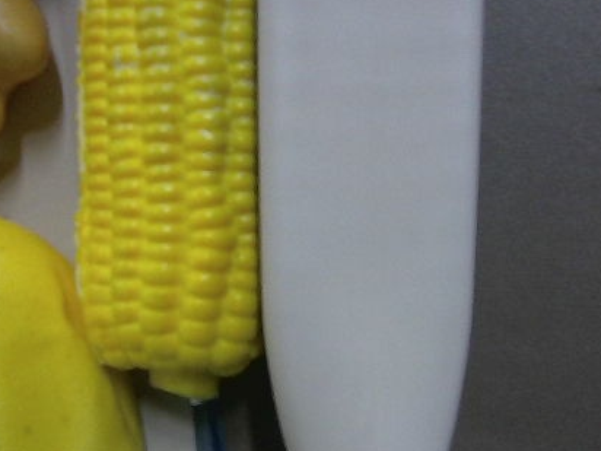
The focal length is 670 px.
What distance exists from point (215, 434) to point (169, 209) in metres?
0.079

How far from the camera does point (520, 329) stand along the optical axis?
0.173 metres

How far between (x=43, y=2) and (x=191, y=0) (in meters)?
0.075

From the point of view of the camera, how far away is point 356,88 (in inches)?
4.46

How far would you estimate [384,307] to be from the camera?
11.6cm

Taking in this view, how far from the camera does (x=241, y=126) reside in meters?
0.139

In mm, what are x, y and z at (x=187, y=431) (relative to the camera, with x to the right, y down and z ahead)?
(-32, 58, 189)

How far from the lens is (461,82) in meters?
0.114

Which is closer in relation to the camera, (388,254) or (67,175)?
(388,254)

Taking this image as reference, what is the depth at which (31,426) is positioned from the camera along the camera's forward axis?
0.145 m

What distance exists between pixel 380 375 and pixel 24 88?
0.135 m

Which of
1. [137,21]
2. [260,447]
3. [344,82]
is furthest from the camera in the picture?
[260,447]

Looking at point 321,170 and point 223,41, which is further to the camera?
point 223,41

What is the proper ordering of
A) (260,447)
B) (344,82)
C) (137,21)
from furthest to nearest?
(260,447)
(137,21)
(344,82)

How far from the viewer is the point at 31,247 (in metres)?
0.155

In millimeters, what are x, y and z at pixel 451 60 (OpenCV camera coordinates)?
(25, -28, 114)

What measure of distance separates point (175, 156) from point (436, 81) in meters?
0.056

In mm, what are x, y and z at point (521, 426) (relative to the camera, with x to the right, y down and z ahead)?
(57, 52, 174)

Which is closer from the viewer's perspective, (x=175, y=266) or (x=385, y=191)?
(x=385, y=191)

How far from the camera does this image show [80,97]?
0.146m

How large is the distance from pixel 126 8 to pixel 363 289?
76 millimetres

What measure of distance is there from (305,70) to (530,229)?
85mm

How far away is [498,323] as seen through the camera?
174 millimetres
